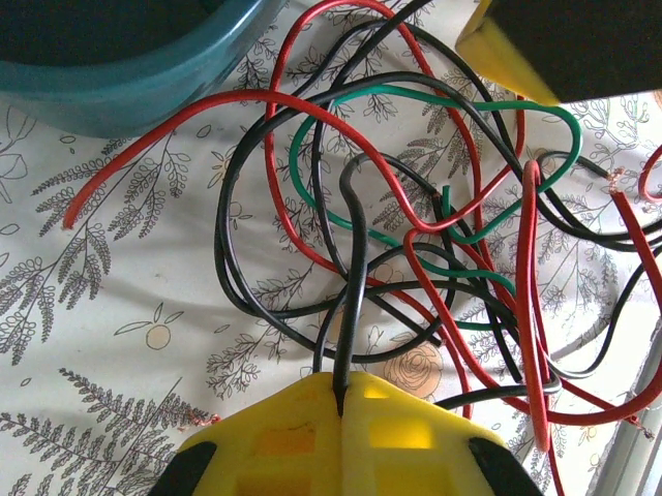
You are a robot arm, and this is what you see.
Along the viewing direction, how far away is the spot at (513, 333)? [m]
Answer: ~0.173 m
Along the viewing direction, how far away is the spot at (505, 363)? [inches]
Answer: ~7.0 in
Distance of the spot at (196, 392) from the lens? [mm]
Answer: ~141 mm
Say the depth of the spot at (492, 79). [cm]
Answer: ~12.3 cm
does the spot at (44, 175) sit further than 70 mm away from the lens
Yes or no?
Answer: yes
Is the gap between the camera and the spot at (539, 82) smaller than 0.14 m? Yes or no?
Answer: yes
